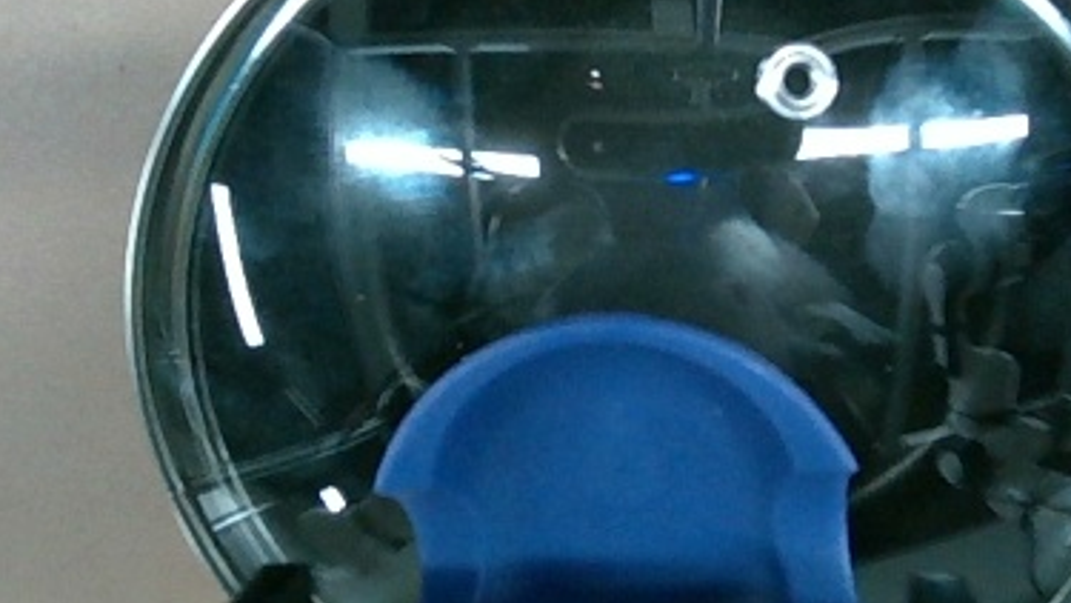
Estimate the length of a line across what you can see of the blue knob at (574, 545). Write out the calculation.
Actual size ≈ 5.2 cm
Edges: (418, 554), (846, 532)
Size in the image = sqrt((846 - 418)^2 + (554 - 532)^2) = 429 px
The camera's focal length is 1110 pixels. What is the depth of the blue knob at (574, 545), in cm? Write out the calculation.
Depth = focal length * actual size / size in the image = 1110 * 5.2 / 429 = 13.5 cm
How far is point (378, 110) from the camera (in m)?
0.17
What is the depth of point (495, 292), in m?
0.17
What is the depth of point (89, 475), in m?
0.28
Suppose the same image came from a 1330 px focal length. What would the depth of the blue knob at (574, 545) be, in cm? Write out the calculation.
Depth = focal length * actual size / size in the image = 1330 * 5.2 / 429 = 16.1 cm
